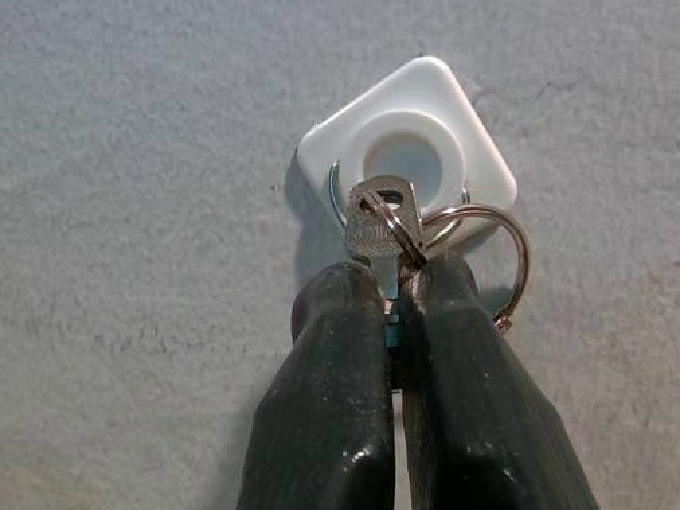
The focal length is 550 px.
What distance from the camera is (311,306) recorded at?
8.9 cm

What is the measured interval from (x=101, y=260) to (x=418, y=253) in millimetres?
95

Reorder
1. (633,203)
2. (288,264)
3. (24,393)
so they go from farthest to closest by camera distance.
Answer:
(24,393) > (288,264) > (633,203)

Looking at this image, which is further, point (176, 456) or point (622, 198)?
point (176, 456)

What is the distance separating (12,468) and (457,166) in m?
0.173

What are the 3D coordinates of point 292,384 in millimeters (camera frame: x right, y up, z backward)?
(-6, -16, -67)

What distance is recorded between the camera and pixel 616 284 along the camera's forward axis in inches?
4.78

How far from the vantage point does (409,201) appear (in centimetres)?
11.5

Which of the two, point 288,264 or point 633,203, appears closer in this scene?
point 633,203

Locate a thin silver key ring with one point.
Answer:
(492,246)

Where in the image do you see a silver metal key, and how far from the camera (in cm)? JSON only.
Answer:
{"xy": [379, 225], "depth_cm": 11.3}

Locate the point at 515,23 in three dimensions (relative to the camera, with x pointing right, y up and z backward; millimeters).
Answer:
(37, 49, -117)

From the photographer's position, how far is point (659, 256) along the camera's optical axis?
0.118 meters

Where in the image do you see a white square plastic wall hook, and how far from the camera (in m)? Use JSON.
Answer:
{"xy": [407, 148], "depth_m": 0.122}

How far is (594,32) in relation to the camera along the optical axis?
4.46 inches

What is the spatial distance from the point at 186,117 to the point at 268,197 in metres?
0.029

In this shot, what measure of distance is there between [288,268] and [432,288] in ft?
0.182

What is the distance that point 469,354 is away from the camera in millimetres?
69

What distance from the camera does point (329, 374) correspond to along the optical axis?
6.6cm

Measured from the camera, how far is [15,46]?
14.8 cm
